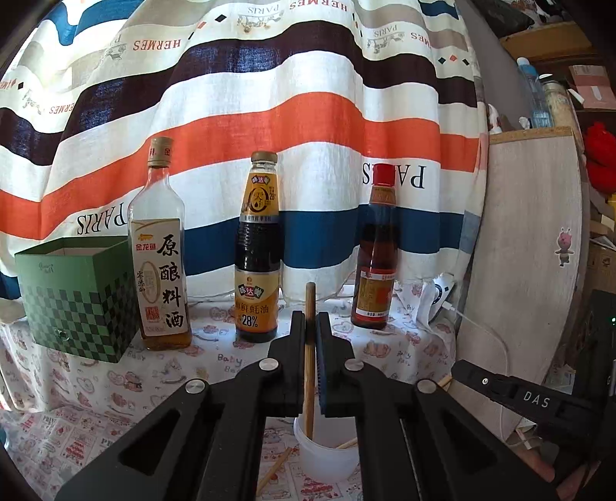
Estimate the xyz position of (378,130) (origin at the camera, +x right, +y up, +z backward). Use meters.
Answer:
(0.117, 0.206, -0.333)

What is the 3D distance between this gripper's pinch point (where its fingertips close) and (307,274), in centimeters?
14.1

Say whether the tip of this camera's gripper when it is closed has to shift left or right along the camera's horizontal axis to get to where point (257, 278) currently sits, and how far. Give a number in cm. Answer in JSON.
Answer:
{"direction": "left", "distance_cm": 5.9}

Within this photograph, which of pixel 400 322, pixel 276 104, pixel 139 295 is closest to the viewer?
pixel 139 295

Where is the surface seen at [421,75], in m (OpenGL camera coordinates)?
(0.180, 0.285, -0.256)

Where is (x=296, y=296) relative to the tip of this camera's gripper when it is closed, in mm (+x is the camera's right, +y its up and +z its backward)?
(-12, -11, -148)

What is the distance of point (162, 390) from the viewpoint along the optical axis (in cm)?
23.4

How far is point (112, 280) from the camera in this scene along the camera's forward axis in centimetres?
20.6

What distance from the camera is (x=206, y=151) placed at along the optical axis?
25.8cm

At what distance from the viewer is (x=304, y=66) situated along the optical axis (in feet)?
0.705

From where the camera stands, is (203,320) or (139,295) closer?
(139,295)

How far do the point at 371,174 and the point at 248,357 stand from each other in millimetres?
320

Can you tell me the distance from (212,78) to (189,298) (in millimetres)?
313

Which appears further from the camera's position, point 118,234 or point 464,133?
point 464,133

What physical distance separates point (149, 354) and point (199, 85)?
0.347 m

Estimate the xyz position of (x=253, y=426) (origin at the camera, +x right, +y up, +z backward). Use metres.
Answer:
(-0.014, -0.045, -0.050)

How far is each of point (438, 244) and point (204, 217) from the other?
1.149 feet

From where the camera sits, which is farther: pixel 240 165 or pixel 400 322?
pixel 400 322

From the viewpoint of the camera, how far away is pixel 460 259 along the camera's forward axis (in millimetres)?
339

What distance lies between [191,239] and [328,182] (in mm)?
188

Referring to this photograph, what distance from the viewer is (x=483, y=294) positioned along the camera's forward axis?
309mm

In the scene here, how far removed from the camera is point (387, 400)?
0.059 meters

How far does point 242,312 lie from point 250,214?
12.5cm

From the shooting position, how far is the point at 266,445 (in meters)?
0.259

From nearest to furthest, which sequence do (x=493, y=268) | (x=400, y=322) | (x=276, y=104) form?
(x=276, y=104)
(x=493, y=268)
(x=400, y=322)

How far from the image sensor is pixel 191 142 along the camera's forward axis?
0.815ft

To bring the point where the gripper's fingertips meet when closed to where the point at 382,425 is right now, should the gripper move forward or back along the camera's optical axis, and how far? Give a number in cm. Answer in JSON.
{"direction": "back", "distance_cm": 8.1}
